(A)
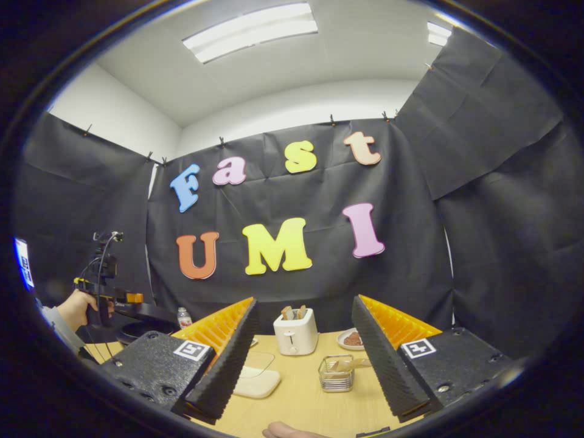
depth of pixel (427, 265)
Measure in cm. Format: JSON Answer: {"result_cm": 83.3}
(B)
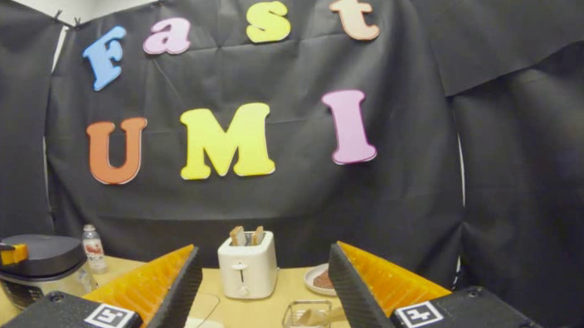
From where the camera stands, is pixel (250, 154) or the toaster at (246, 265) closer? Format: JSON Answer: {"result": "toaster at (246, 265)"}
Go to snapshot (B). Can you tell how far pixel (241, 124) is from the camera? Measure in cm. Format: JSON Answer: {"result_cm": 99.9}
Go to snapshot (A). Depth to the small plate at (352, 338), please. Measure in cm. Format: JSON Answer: {"result_cm": 58.2}
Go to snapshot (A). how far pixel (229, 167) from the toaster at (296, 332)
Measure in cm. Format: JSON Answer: {"result_cm": 113.8}
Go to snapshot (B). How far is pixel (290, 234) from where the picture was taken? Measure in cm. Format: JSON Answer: {"result_cm": 95.8}
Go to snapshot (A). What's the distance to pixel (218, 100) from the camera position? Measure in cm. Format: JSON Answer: {"result_cm": 198.6}
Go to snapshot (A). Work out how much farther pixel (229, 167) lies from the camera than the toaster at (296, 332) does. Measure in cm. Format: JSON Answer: {"result_cm": 67.7}
